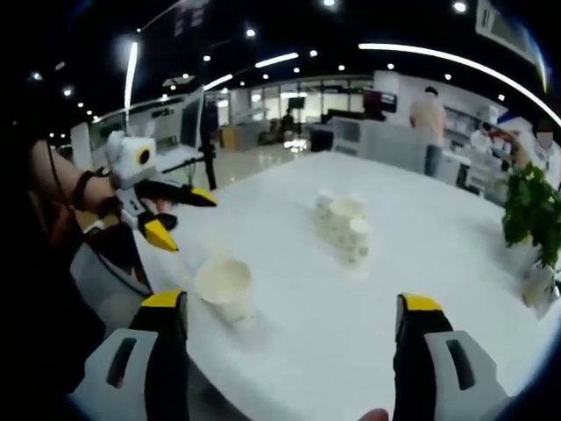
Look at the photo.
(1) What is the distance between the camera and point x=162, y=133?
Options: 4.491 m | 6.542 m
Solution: 4.491 m
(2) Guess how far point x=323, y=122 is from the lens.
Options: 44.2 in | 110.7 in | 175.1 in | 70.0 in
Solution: 175.1 in
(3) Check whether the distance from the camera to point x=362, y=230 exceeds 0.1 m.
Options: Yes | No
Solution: Yes
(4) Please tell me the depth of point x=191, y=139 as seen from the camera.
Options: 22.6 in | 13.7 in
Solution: 22.6 in
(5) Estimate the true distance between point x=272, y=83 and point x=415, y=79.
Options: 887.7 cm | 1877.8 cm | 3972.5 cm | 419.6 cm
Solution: 419.6 cm
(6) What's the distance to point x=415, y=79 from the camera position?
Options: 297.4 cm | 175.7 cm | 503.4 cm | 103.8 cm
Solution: 297.4 cm
